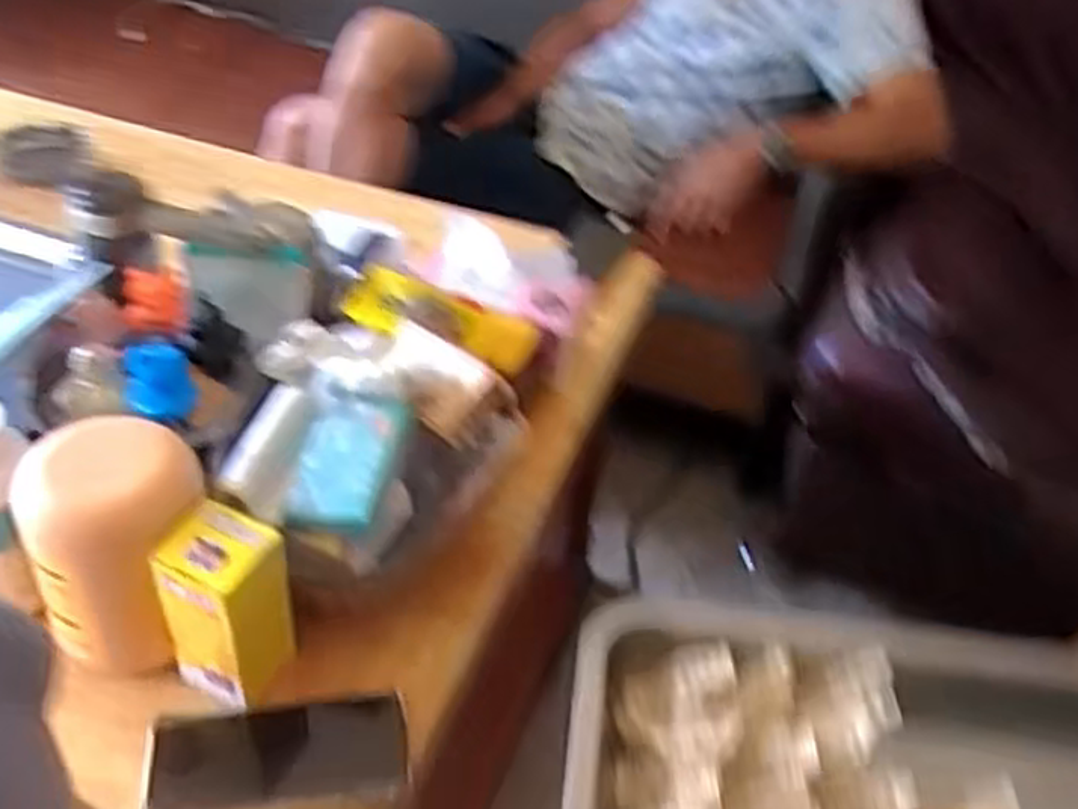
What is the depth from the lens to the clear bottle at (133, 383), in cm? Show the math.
Edge pixels: (51, 391), (198, 397)
Real span parallel to the image plane ≈ 10.8 cm
Span in pixels = √((198 - 51)² + (397 - 391)²) = 147 px
Focal length ≈ 1010 px
Depth = focal length × real span / span in pixels = 1010 × 10.8 / 147 = 74.2 cm
